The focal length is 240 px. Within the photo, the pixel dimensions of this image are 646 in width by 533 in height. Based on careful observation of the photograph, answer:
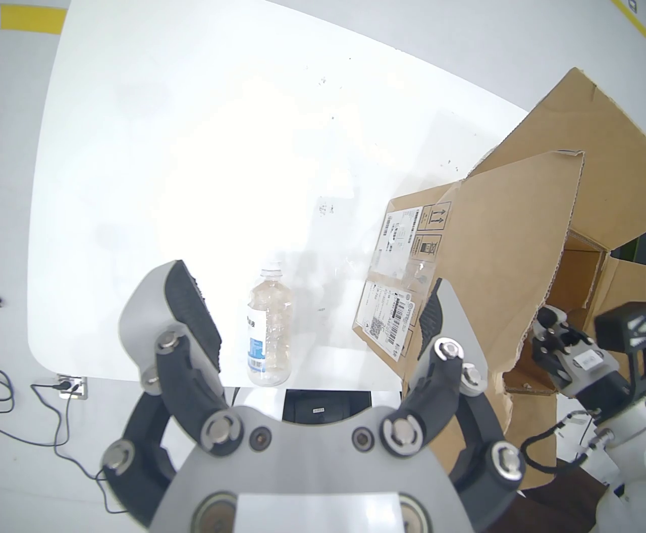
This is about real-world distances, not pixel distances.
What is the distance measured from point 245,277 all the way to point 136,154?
0.758ft

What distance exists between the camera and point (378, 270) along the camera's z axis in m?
0.387

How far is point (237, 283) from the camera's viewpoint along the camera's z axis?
37.8 centimetres

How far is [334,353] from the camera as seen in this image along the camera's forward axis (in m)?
0.432

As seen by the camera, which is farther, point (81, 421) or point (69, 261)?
point (81, 421)

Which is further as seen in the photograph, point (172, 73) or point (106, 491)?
point (106, 491)

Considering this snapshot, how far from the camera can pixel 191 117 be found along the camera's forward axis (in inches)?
13.04

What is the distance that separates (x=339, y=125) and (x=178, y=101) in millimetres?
237

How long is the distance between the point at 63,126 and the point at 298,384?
521 mm

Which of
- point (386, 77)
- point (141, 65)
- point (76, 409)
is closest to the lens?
point (141, 65)

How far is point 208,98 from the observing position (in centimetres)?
33.2

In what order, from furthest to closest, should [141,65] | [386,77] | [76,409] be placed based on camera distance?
1. [76,409]
2. [386,77]
3. [141,65]

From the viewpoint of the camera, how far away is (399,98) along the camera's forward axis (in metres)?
0.392

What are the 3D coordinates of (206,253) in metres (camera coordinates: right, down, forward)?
(-0.163, -0.024, 0.362)

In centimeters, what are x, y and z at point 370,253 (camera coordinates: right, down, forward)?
(9.8, -2.8, 41.9)

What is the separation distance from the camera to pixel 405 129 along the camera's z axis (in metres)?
0.402

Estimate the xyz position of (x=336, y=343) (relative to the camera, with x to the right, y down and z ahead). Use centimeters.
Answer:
(4.1, 13.2, 43.0)

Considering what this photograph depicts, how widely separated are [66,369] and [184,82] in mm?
454

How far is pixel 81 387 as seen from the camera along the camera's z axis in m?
0.889

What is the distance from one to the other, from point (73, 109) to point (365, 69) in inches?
16.89

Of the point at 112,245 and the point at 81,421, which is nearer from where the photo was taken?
the point at 112,245

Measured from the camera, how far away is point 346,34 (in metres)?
0.359

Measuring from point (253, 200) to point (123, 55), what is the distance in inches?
10.33
